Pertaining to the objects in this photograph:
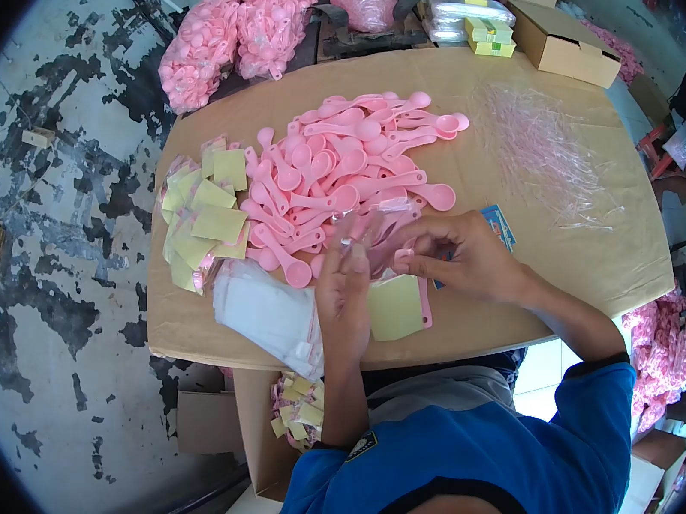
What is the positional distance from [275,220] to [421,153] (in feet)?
0.800

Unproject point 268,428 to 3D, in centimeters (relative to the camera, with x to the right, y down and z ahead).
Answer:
(-29.6, 66.8, 83.6)

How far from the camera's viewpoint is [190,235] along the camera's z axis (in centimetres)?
36.8

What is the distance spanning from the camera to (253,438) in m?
0.717

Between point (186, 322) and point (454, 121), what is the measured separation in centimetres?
56.0

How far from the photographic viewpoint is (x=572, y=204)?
274 mm

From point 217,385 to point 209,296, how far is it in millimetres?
1055

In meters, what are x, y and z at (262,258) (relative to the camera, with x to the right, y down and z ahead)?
(-0.120, 0.002, 0.379)

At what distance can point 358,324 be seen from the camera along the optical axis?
22.3 cm

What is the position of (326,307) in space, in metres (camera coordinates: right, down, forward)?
(-0.016, 0.047, 0.240)

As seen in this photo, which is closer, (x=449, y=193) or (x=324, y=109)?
(x=449, y=193)

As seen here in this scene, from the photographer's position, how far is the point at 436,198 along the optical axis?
0.333m

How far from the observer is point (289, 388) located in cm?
94.6

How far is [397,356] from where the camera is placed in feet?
1.010

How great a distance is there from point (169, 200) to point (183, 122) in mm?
288

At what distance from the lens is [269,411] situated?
34.60 inches

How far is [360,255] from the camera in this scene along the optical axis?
21.5 centimetres

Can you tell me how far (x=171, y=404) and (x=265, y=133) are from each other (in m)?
1.134

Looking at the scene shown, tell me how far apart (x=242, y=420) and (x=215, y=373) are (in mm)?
539
